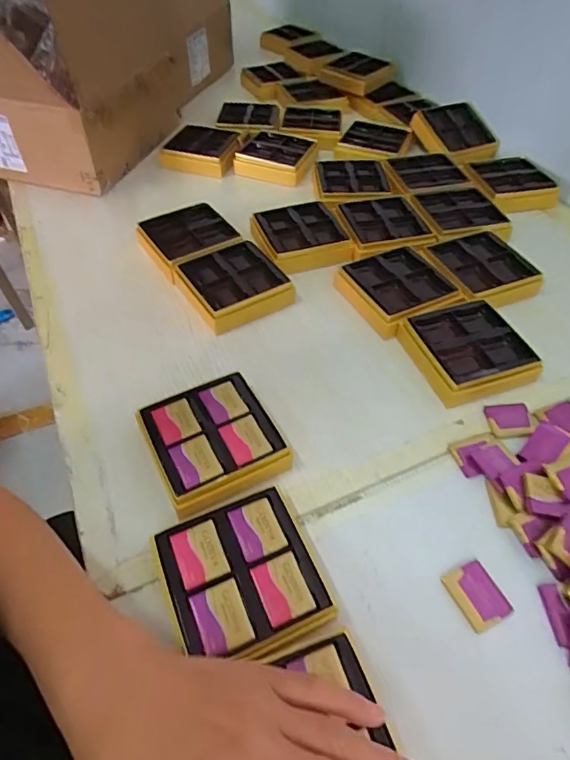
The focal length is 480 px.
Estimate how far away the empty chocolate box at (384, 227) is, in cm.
58.6
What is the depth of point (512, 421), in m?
0.417
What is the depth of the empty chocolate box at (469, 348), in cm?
46.0
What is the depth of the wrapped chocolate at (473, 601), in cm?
33.3
